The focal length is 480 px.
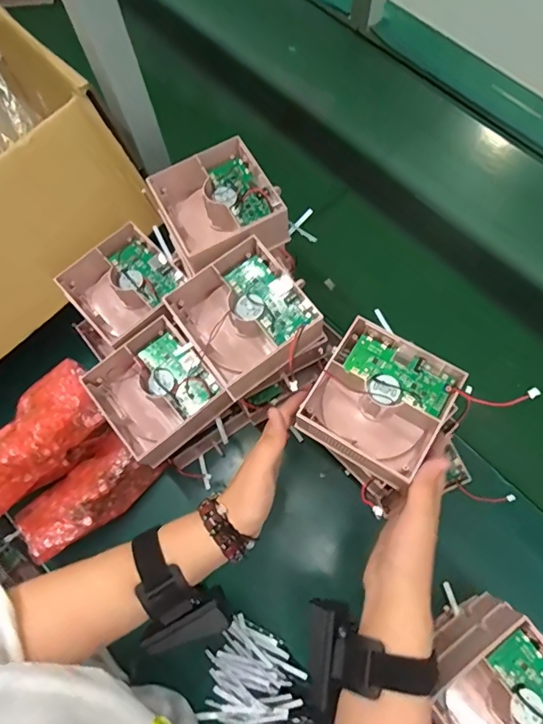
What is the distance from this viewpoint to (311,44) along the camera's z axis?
756 mm

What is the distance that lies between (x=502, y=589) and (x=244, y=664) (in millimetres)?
298

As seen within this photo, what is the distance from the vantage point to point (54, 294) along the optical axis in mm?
523

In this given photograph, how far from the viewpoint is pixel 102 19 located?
0.454m

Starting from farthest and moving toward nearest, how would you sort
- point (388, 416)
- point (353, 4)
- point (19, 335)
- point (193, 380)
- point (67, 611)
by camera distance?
point (353, 4), point (19, 335), point (193, 380), point (388, 416), point (67, 611)

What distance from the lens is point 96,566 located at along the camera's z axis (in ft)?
1.169

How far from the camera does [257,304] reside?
0.413m

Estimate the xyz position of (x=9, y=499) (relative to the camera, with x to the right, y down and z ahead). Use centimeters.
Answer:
(-27.0, 14.3, 49.3)

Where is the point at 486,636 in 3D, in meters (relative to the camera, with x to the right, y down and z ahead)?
(0.171, 0.219, 0.379)

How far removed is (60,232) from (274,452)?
1.071ft

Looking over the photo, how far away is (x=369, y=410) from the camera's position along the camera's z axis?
41.0 cm

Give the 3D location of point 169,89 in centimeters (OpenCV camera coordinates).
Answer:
(-16.8, -45.1, 78.8)

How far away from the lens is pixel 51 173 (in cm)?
47.0

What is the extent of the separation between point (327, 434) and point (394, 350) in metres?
0.090

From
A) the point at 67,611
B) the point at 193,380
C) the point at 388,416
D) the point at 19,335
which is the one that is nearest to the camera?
the point at 67,611

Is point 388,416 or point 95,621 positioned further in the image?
point 388,416

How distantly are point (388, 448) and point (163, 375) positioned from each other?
0.712 feet

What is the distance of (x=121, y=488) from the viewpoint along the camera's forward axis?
52.4 centimetres

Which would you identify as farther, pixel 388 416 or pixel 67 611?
pixel 388 416

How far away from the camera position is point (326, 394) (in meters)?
0.418

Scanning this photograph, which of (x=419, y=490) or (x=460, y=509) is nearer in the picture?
(x=419, y=490)

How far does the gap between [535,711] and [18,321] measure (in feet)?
1.894

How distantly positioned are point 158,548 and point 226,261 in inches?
9.53
